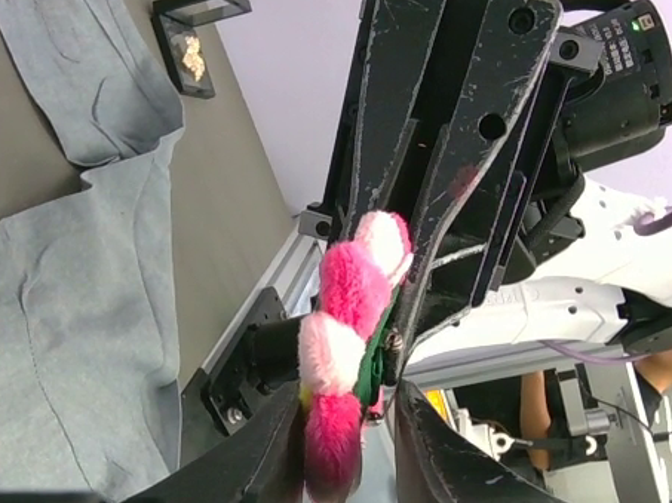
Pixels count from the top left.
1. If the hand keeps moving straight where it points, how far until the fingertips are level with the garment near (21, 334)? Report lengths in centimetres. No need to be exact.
around 11 centimetres
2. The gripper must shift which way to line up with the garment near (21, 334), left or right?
left
